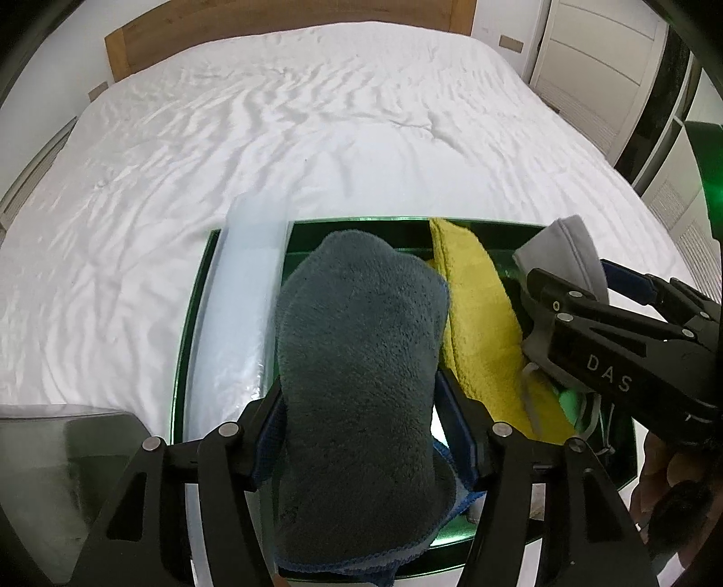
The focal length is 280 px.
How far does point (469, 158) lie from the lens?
235 mm

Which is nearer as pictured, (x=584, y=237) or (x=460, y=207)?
(x=584, y=237)

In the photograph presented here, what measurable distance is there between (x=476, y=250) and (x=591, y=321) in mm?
78

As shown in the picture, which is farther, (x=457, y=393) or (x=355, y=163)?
(x=355, y=163)

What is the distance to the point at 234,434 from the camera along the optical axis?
71 mm

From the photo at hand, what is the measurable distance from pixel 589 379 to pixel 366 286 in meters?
0.098

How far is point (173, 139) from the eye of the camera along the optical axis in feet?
0.849

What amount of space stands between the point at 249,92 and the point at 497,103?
0.415 m

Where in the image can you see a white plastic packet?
[244, 316]

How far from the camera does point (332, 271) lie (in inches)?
4.09

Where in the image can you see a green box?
[363, 224]

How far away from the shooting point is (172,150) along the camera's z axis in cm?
24.2

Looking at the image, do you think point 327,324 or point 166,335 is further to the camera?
point 166,335

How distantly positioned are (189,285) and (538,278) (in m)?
0.205

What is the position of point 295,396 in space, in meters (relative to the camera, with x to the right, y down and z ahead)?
(-0.023, 0.031, 0.090)

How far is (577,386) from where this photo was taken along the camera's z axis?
0.335 ft

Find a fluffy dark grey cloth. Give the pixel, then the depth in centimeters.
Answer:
(361, 339), 9.2 centimeters

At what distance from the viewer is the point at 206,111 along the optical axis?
296 millimetres

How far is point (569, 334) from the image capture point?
0.094 metres

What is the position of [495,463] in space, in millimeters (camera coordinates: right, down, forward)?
(38, 45, 63)
